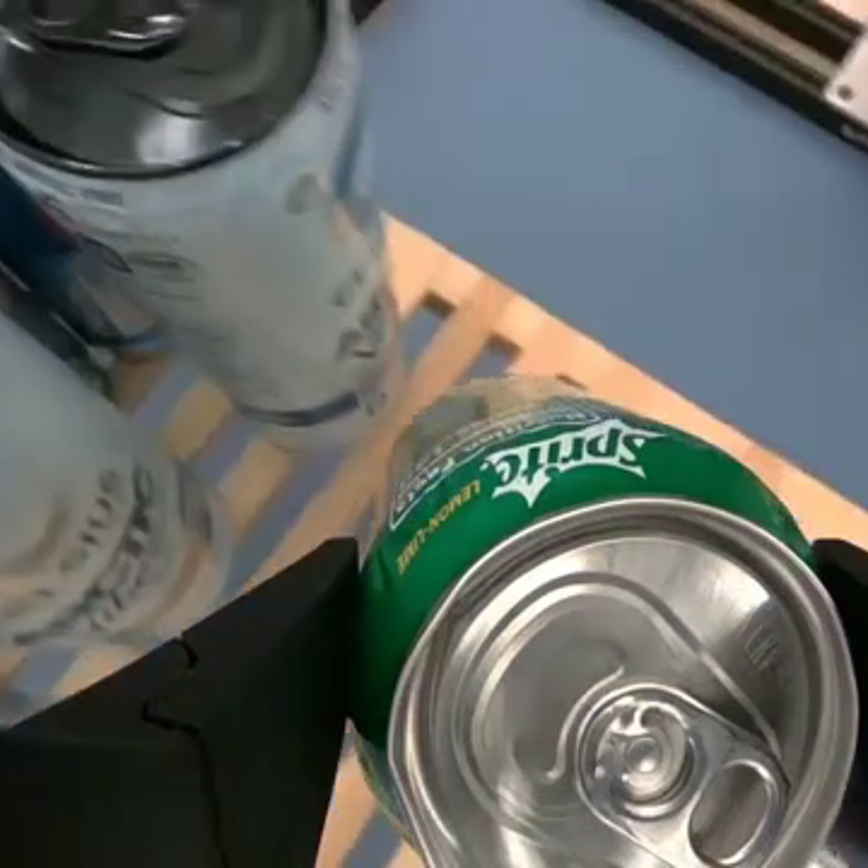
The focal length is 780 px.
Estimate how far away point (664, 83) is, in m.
0.514
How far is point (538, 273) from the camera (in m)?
0.460
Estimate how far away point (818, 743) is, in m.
0.087
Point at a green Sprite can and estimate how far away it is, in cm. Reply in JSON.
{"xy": [608, 690], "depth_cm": 9.1}
